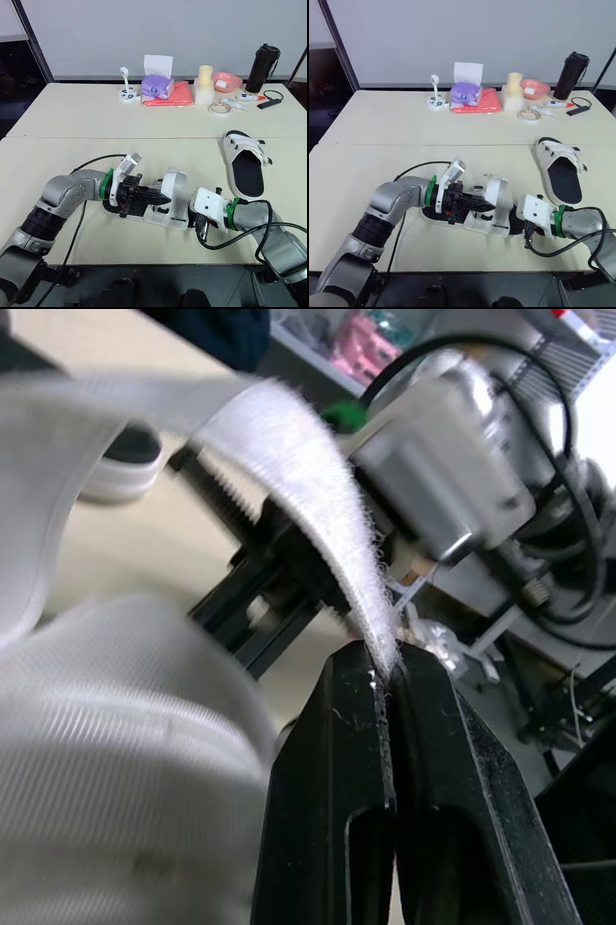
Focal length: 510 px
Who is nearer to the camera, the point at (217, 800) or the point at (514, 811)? point at (514, 811)
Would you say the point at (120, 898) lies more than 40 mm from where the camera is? Yes.
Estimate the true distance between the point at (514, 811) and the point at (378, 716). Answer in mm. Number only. 20
